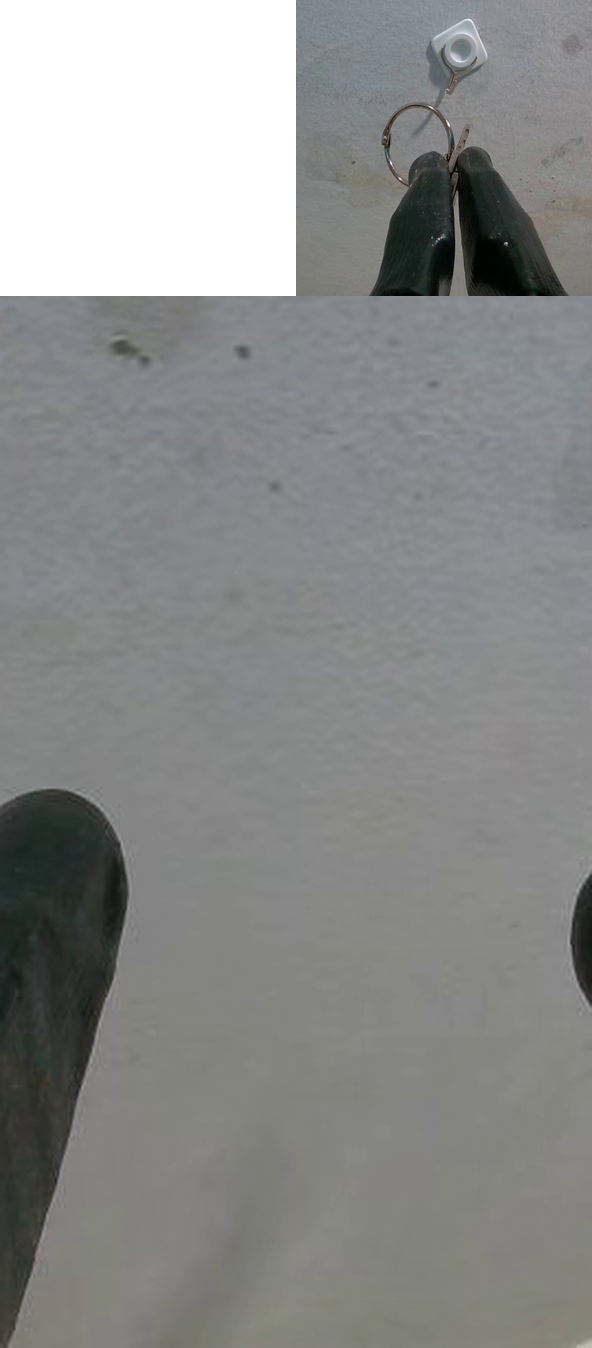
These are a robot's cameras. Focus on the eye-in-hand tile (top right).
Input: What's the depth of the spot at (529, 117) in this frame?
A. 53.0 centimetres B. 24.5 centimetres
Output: B
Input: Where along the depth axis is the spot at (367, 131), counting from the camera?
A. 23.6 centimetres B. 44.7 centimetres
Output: A
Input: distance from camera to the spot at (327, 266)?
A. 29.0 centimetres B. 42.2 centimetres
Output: A
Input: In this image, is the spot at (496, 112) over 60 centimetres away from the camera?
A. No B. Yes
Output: A
